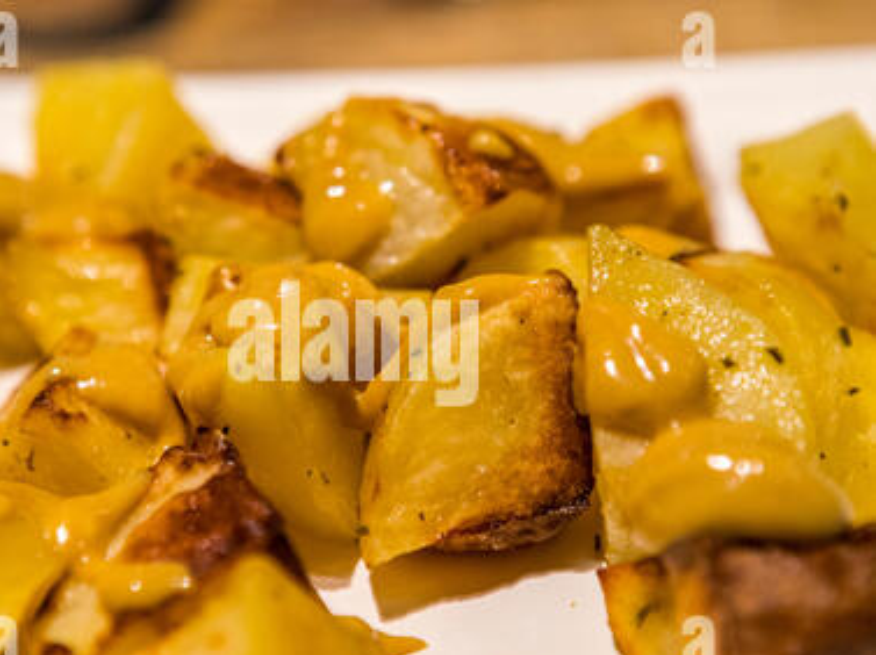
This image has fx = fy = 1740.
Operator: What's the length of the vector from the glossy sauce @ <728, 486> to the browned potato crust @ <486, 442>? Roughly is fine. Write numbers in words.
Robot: four centimetres
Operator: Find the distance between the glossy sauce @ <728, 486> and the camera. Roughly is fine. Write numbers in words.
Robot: twenty-two centimetres
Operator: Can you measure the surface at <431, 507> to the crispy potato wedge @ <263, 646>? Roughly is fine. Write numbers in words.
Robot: four centimetres
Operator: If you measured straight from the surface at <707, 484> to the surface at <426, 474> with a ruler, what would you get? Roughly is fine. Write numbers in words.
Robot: four centimetres
